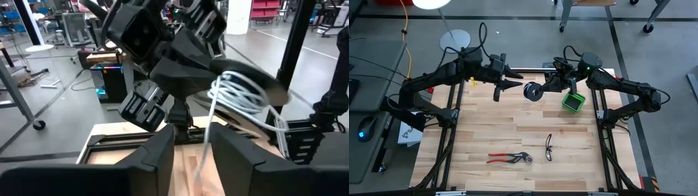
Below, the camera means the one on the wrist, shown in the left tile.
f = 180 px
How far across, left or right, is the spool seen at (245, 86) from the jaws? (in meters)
right: 0.042
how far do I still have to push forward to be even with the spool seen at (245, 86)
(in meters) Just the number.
0.028
